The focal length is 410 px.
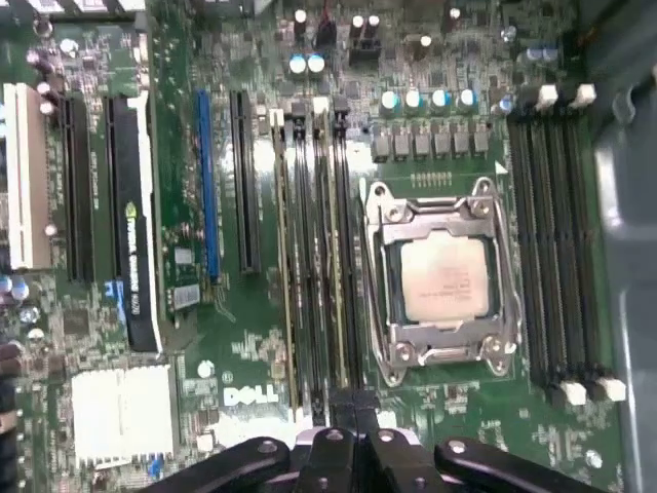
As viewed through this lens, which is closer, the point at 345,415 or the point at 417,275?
the point at 345,415

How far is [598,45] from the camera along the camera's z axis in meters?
0.208

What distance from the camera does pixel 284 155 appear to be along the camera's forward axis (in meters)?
0.204

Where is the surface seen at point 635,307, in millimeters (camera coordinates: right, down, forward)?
(152, 28, 199)

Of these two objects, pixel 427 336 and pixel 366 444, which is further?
pixel 427 336

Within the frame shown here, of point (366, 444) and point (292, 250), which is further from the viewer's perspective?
point (292, 250)

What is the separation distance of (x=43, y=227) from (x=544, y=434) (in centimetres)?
27.0

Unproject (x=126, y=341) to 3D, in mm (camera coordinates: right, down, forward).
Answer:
(-99, 44, 198)

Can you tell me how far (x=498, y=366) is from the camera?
208 millimetres

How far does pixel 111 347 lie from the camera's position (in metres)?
0.197

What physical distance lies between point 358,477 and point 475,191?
0.151 m

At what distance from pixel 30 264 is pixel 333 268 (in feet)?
0.457

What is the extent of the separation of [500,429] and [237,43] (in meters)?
0.240

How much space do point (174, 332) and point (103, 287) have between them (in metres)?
0.074

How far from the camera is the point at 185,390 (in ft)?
0.650

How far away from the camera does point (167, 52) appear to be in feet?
0.490

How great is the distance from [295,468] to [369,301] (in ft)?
0.351

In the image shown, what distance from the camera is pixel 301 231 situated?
204 mm

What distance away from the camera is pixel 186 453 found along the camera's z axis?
197 mm

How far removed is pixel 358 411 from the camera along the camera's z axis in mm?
138

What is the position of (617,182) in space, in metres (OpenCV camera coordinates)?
(0.151, -0.036, 0.209)
